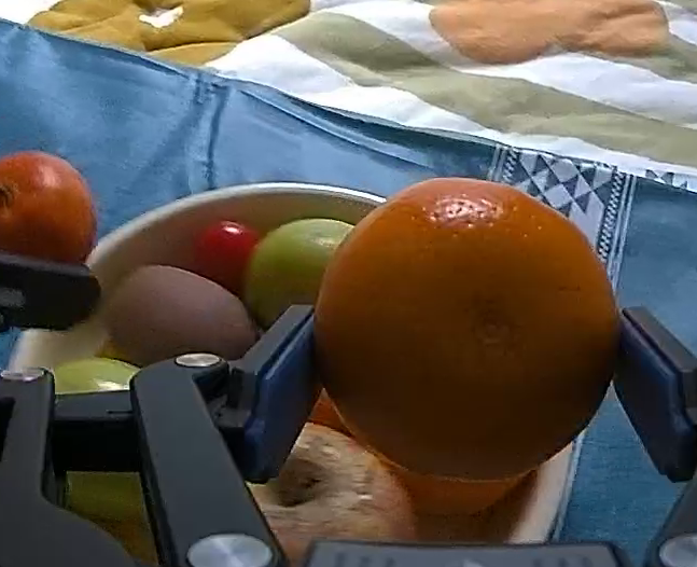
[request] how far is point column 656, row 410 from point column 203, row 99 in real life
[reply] 0.353 m
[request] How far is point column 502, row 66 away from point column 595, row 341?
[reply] 0.675 m
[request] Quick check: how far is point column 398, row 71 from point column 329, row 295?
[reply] 0.649 m
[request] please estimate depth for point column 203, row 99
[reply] 0.418 m
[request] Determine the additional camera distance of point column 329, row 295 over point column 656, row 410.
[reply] 0.023 m
